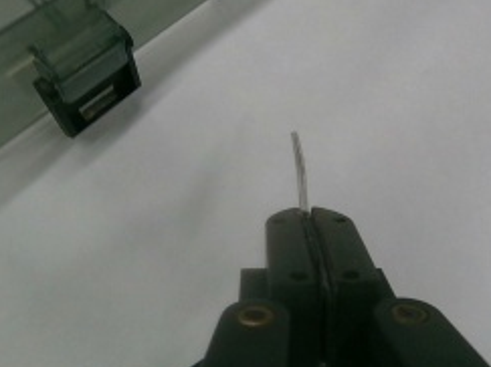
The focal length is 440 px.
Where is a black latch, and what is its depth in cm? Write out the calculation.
Location: (85, 65)
Opposite edges: (44, 98), (129, 41)
Size in the image = √((129 − 44)² + (98 − 41)²) = 102 px
Real size ≈ 2.6 cm
Distance from the camera = focal length × real size / size in the image = 440 × 2.6 / 102 = 11.2 cm
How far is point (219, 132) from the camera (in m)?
0.146
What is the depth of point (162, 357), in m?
0.127
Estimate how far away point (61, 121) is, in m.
0.120
